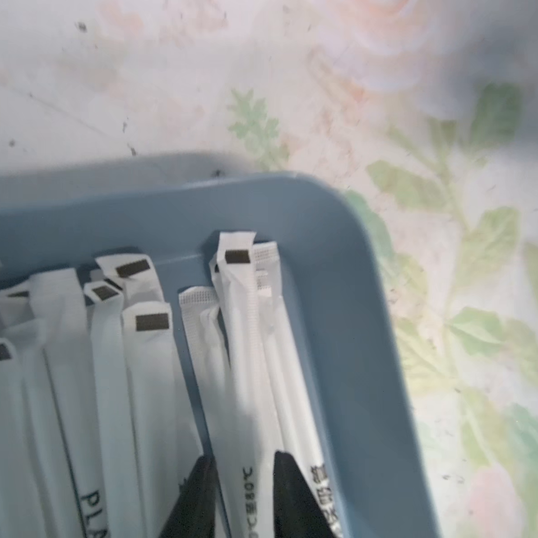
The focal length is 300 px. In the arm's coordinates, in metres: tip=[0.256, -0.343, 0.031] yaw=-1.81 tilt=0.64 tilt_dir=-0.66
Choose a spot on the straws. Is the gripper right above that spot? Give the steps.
Straws: at (243, 371)
Where the gripper would land: (239, 452)
Gap right in the picture ≈ 0.002 m
Gap up in the picture ≈ 0.023 m
Picture right, in the arm's axes = (cos(yaw), sin(yaw)) = (cos(-1.81), sin(-1.81)) = (-0.237, -0.972)
Picture up, in the arm's axes = (-sin(yaw), cos(yaw)) = (0.972, -0.237)
Move = gap right × picture right + gap up × picture up = 0.002 × (-0.237, -0.972) + 0.023 × (0.972, -0.237) = (0.022, -0.007) m
New position = tip + move = (0.256, -0.343) + (0.022, -0.007) = (0.278, -0.350) m
Length of the move = √(0.022² + (-0.007)²) = 0.023 m
Lined up (within 0.02 m)? 0.023 ≥ 0.02, so no
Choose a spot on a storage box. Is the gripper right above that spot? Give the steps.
Storage box: at (360, 325)
Where the gripper would land: (239, 452)
Gap right in the picture ≈ 0.036 m
Gap up in the picture ≈ 0.038 m
Picture right, in the arm's axes = (cos(yaw), sin(yaw)) = (cos(-1.81), sin(-1.81)) = (-0.237, -0.972)
Picture up, in the arm's axes = (-sin(yaw), cos(yaw)) = (0.972, -0.237)
Move = gap right × picture right + gap up × picture up = 0.036 × (-0.237, -0.972) + 0.038 × (0.972, -0.237) = (0.028, -0.044) m
New position = tip + move = (0.256, -0.343) + (0.028, -0.044) = (0.284, -0.387) m
Length of the move = √(0.028² + (-0.044)²) = 0.052 m
Lined up (within 0.02 m)? 0.052 ≥ 0.02, so no
